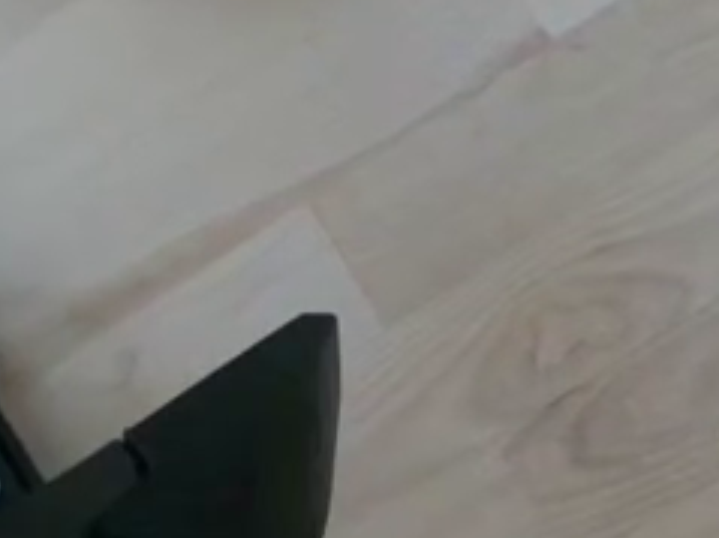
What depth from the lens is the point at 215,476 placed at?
71mm

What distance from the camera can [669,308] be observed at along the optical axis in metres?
0.294

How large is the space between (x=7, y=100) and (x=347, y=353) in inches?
5.35

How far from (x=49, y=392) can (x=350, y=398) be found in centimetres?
9.7

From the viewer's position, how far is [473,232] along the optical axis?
302 millimetres

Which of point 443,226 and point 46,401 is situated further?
point 46,401

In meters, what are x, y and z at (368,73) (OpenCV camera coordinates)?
(0.003, -0.061, 0.303)

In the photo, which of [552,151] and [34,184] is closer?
[552,151]

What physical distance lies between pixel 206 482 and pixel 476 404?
24.2 cm

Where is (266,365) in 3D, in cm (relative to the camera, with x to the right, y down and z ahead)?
(-0.8, 0.9, 9.2)

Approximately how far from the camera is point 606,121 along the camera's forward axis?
0.293m

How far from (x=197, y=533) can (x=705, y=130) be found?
0.259 metres

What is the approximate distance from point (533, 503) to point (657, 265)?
0.083 meters

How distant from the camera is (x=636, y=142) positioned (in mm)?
292

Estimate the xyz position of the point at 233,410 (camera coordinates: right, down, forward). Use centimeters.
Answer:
(-1.0, 1.1, 8.2)

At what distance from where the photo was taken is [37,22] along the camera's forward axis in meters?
0.317

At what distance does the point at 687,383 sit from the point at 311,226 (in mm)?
126

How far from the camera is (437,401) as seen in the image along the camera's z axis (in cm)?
30.7

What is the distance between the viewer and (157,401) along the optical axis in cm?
32.1

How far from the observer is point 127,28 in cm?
31.3
